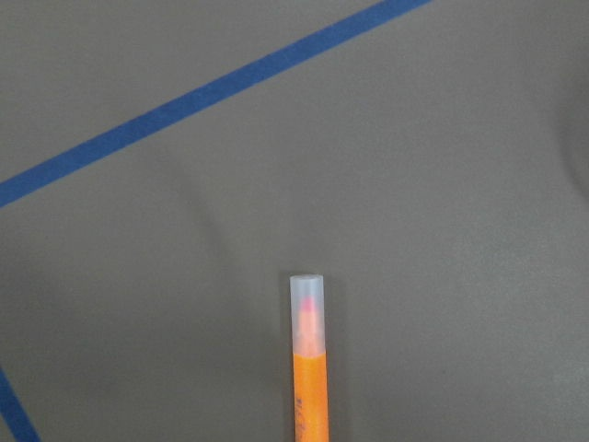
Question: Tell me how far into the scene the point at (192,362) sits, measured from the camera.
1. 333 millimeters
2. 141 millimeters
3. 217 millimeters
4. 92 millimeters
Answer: 3

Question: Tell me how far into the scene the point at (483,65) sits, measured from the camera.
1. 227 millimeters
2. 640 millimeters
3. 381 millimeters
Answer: 1

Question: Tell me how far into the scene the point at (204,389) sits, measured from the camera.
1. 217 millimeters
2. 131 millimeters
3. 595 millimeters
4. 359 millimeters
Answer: 1

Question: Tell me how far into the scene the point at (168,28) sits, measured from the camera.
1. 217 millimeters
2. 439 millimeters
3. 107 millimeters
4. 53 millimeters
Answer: 1

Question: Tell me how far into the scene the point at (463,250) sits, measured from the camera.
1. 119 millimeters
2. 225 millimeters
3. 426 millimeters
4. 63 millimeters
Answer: 2

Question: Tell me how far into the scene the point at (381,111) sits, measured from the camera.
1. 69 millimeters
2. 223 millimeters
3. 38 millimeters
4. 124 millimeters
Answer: 2

